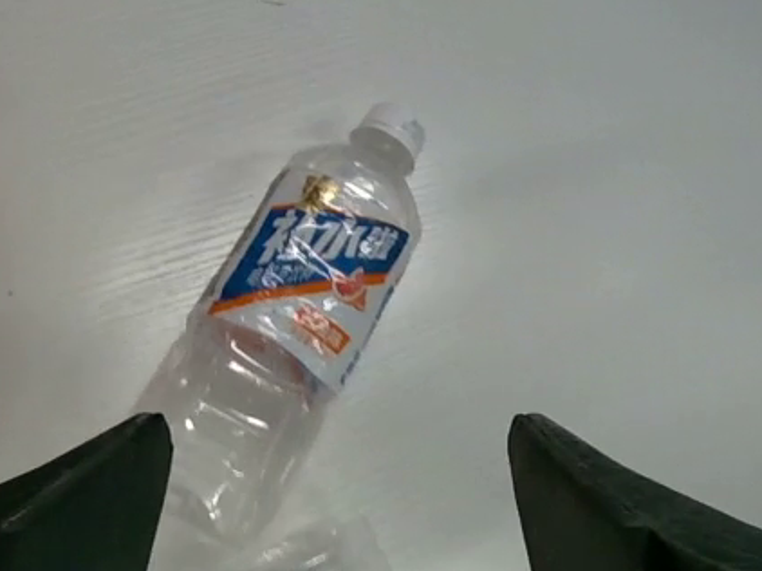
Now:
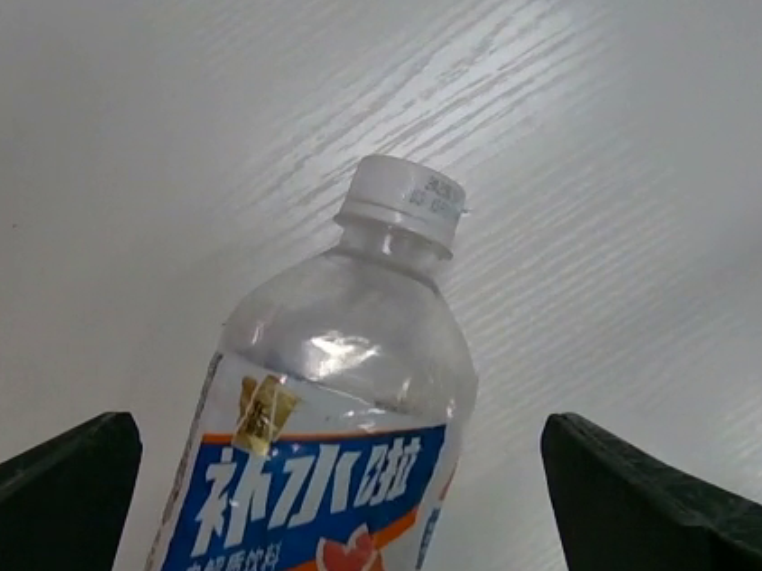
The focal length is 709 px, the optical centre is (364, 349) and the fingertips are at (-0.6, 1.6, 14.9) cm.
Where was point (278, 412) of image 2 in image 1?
[326, 195]
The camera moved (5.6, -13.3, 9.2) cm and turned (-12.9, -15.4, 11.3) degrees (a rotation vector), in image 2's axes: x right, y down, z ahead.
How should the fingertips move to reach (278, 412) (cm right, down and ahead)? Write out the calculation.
Match in image 1: (326, 195)
Lens distortion: small
Without the rotation = (326, 195) rotated by (12.9, 15.4, -11.3) degrees = (473, 4)
Shift in y = 4 − 412 = -408 px
Pixels from centre = 4 − 349 = -345 px
Depth = (focal length × move down − pixels from centre × move ahead) ÷ shift = (709 × (-13.3) − (-345) × 9.2) ÷ (-408) = (-9429.7 − (-3174)) ÷ (-408) = -6255.7 ÷ (-408) = 15.3 cm
Right of the camera = (x − centre x) × depth ÷ focal length = (278 − 364) × 15.3 ÷ 709 = -1.9 cm
Down from the camera = (y − centre y) × depth ÷ focal length = (412 − 349) × 15.3 ÷ 709 = 1.4 cm
From the fingertips = (right, down, depth) − fingertips = (-1.9, 1.4, 15.3) − (-0.6, 1.6, 14.9) = (-1.3, -0.2, 0.4) cm
If I closed now, would that point be between the fingertips? yes
